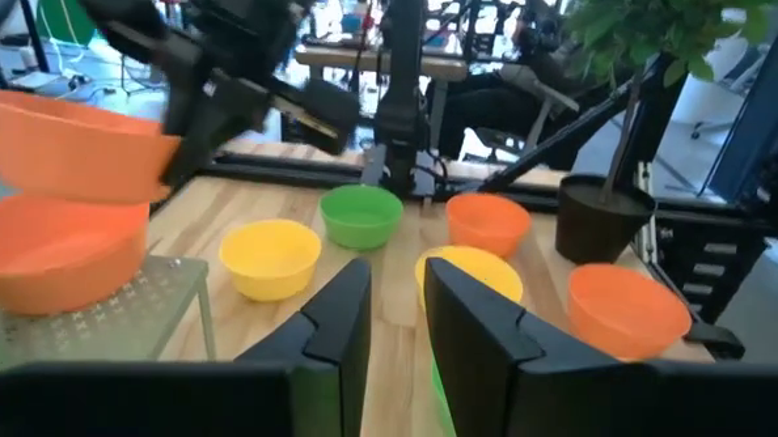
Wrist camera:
1. Along the approach axis only, how far from the fingertips to the matching bowl at (37, 250)? Roughly is fine.
18cm
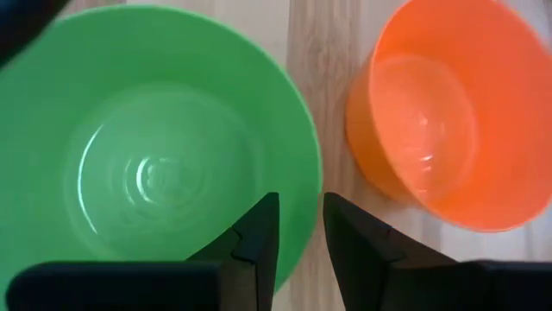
2. Along the approach axis only, how far from the fingertips to the red bowl at (440, 112)? Roughly is fine.
8cm
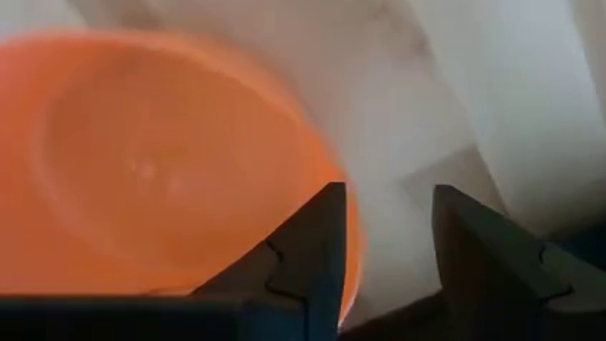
3. Along the approach axis only, how far from the fingertips to the bowl at (101, 171)? Roughly is fine.
5cm
